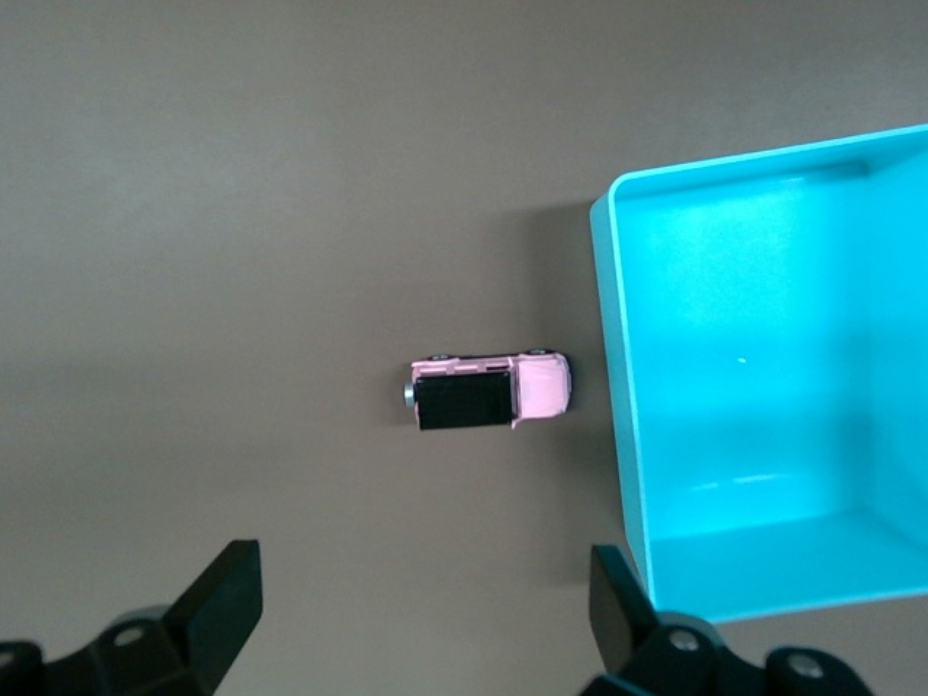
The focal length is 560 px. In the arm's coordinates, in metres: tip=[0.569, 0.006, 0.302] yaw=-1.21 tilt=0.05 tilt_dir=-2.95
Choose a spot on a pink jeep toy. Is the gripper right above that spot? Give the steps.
Pink jeep toy: pixel (474, 390)
Where the gripper would land: (452, 372)
Offset right in the image ≈ 0.017 m
Offset up in the image ≈ -0.014 m
Image right, in the arm's axes = (cos(yaw), sin(yaw)) = (cos(-1.21), sin(-1.21)) = (0.353, -0.936)
Image up, in the arm's axes = (-sin(yaw), cos(yaw)) = (0.936, 0.353)
Move = offset right × image right + offset up × image up = 0.017 × (0.353, -0.936) + (-0.014) × (0.936, 0.353) = (-0.007, -0.021) m
New position = tip + move = (0.569, 0.006) + (-0.007, -0.021) = (0.562, -0.015) m
Length of the move = √((-0.007)² + (-0.021)²) = 0.022 m
Lined up (within 0.02 m)? 0.022 ≥ 0.02, so no
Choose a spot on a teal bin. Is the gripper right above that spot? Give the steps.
Teal bin: pixel (761, 274)
Where the gripper would land: (452, 372)
Offset right in the image ≈ 0.251 m
Offset up in the image ≈ 0.068 m
Image right, in the arm's axes = (cos(yaw), sin(yaw)) = (cos(-1.21), sin(-1.21)) = (0.353, -0.936)
Image up, in the arm's axes = (-sin(yaw), cos(yaw)) = (0.936, 0.353)
Move = offset right × image right + offset up × image up = 0.251 × (0.353, -0.936) + 0.068 × (0.936, 0.353) = (0.152, -0.211) m
New position = tip + move = (0.569, 0.006) + (0.152, -0.211) = (0.721, -0.205) m
Length of the move = √(0.152² + (-0.211)²) = 0.260 m
Lined up (within 0.02 m)? 0.260 ≥ 0.02, so no
